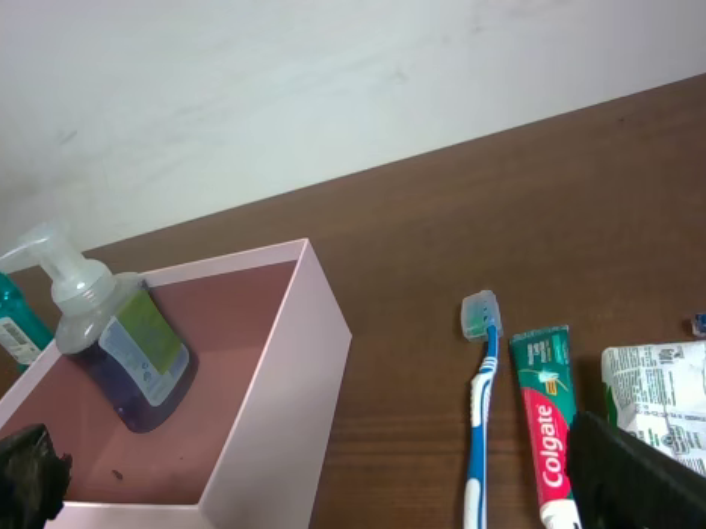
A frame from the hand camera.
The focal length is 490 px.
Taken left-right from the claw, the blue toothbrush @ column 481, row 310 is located 5 inches right.
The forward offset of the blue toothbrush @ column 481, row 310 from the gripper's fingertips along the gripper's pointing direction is 8 inches.
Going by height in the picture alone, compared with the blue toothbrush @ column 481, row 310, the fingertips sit lower.
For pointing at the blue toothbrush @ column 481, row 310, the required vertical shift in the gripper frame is down.
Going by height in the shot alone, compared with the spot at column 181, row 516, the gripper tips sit higher.
